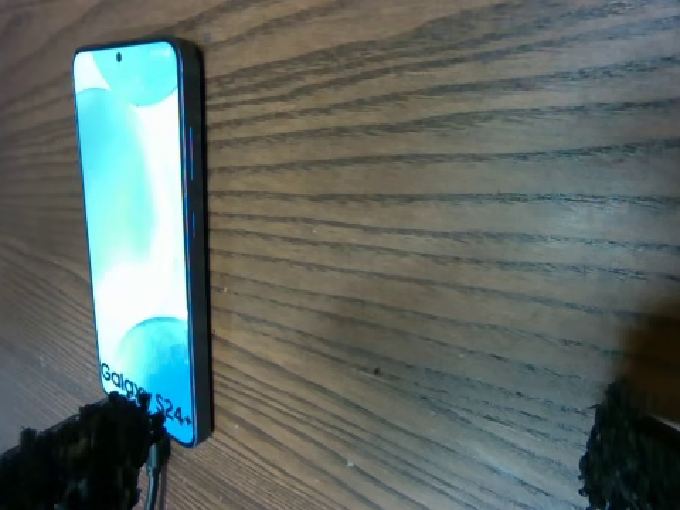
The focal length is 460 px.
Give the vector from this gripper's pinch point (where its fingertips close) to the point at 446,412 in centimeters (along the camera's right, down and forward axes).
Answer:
(2.4, 1.0, 3.3)

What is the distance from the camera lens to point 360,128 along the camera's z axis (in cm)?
12.9

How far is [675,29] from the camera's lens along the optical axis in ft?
0.274

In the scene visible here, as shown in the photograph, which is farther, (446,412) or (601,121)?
(446,412)

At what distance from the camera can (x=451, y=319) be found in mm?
123

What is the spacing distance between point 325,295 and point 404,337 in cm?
3.0

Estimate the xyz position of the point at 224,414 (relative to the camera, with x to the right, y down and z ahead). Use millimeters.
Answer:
(-46, 65, 190)

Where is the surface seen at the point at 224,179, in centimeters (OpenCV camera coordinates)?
(-4.0, -2.7, 16.6)

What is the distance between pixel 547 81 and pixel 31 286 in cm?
29.5

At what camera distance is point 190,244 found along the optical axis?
171 millimetres

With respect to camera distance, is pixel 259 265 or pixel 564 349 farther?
pixel 259 265

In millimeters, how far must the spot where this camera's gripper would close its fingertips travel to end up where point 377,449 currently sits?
58

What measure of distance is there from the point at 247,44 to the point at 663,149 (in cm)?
12.2

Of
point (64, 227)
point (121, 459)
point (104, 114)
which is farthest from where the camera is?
point (64, 227)

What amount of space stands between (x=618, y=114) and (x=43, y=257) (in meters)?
0.282

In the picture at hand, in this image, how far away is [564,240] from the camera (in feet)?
0.335

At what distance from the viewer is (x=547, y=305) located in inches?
4.20

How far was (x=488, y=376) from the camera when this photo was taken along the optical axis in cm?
11.9

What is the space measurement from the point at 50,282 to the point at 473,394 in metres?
0.242

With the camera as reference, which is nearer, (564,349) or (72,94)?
(564,349)

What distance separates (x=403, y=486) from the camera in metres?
0.142

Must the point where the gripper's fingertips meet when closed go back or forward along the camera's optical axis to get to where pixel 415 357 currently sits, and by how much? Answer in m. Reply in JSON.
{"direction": "forward", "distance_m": 0.036}

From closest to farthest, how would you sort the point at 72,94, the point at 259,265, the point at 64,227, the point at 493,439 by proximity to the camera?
the point at 493,439
the point at 259,265
the point at 72,94
the point at 64,227

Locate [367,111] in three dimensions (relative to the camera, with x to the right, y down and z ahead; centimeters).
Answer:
(0.8, -4.0, 12.7)

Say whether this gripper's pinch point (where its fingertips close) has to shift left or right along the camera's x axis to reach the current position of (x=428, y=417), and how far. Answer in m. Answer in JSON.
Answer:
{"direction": "right", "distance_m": 0.019}

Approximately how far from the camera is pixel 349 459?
0.504 ft

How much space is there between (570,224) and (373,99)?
0.061m
